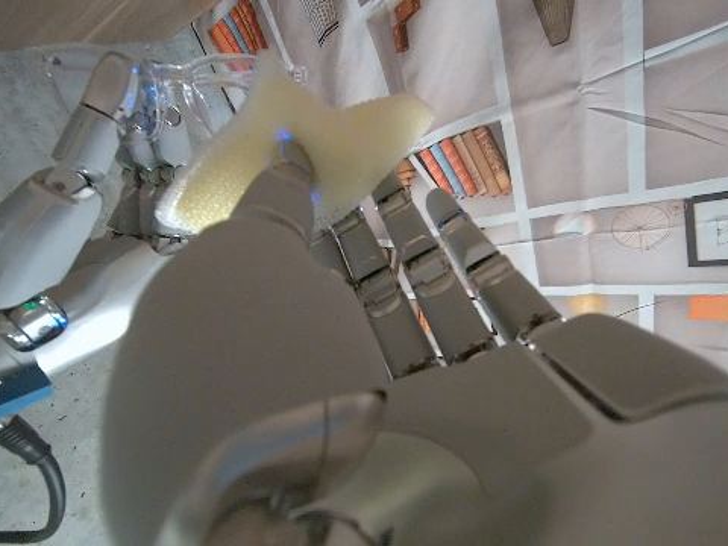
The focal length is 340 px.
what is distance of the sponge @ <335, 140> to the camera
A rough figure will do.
12 cm
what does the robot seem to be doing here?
it looks like it's using two hands to handle a pale yellow sponge and a clear item, maybe to wipe it.
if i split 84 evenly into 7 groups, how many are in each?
there are 12 in each group.
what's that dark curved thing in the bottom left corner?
a black cable
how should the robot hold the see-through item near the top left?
gently, without squeezing hard
